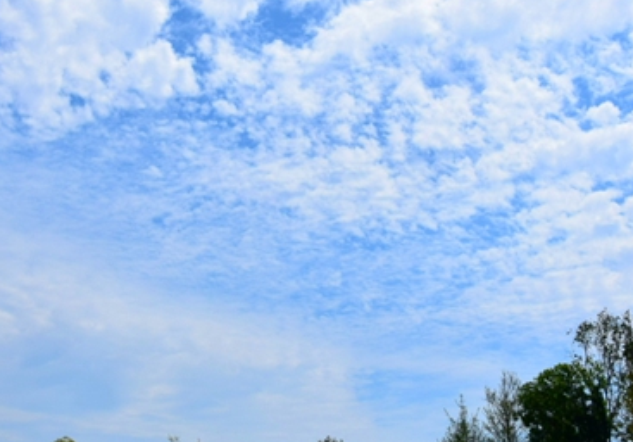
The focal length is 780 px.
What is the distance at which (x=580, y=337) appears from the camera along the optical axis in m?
66.5

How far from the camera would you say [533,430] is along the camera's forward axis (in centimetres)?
6631

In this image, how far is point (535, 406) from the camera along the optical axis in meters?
65.7

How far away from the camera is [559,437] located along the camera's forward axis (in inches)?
2547
